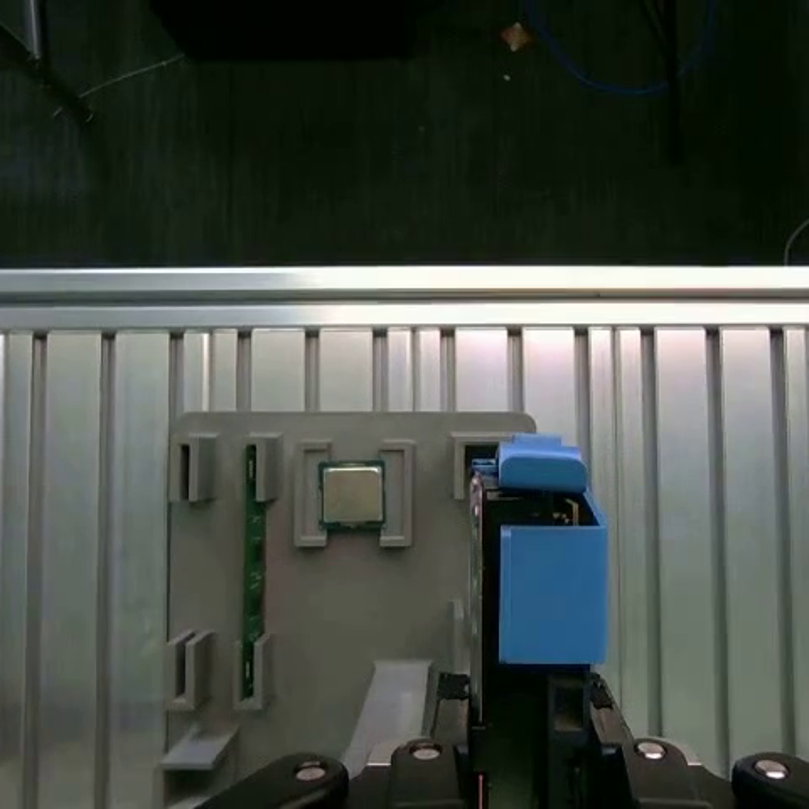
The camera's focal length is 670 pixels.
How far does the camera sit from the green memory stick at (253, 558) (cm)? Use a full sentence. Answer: Seen from the camera, the green memory stick at (253, 558) lies at a depth of 35.9 centimeters.
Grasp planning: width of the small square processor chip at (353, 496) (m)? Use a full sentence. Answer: Side to side, the width of the small square processor chip at (353, 496) is about 0.032 meters.
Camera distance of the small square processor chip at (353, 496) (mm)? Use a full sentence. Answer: Measured from the camera, the small square processor chip at (353, 496) is 366 millimeters away.
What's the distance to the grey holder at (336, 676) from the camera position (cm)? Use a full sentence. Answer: The grey holder at (336, 676) lies at roughly 37.4 centimeters from the camera.
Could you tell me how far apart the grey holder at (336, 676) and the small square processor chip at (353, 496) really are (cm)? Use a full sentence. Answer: The Euclidean distance from the grey holder at (336, 676) to the small square processor chip at (353, 496) measures 10.4 centimeters.
